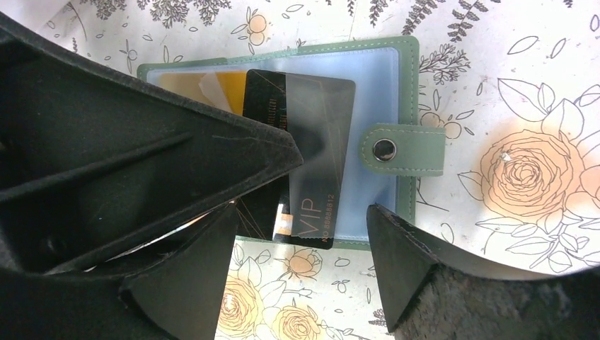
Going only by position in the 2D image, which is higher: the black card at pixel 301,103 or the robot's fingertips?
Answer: the black card at pixel 301,103
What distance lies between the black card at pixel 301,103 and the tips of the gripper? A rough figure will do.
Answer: approximately 5cm
